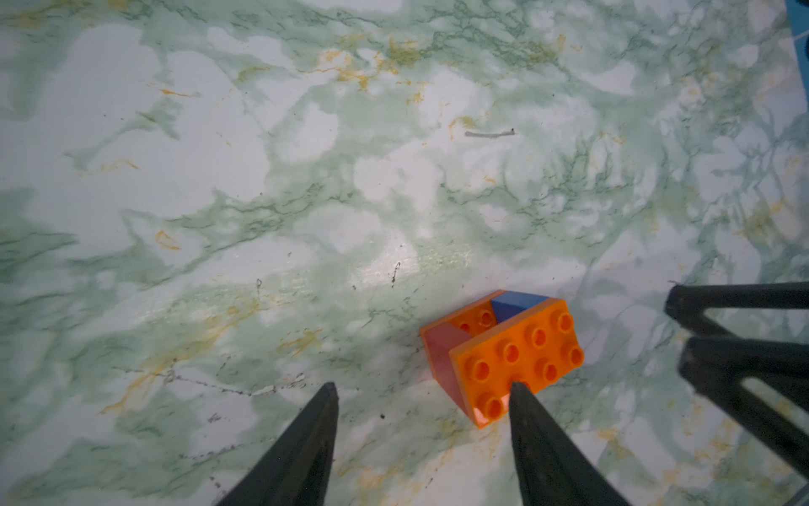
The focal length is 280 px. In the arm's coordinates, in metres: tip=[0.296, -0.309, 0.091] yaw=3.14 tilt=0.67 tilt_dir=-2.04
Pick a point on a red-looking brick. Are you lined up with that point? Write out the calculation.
Red-looking brick: at (440, 351)
Where the gripper would land if it went straight down: (374, 344)
Error right in the picture: about 0.029 m
Error up in the picture: about 0.001 m
Picture right, in the arm's axes = (cos(yaw), sin(yaw)) = (cos(3.14), sin(3.14)) = (-1.000, 0.002)
Picture up, in the arm's axes = (-sin(yaw), cos(yaw)) = (-0.002, -1.000)
Move = error right * picture right + error up * picture up = 0.029 * (-1.000, 0.002) + 0.001 * (-0.002, -1.000) = (-0.029, -0.001) m
Goal = tip + move = (0.296, -0.309) + (-0.029, -0.001) = (0.267, -0.310) m
Length of the move = sqrt((-0.029)^2 + (-0.001)^2) = 0.029 m
Lined up (within 0.02 m)? 0.029 >= 0.02, so no
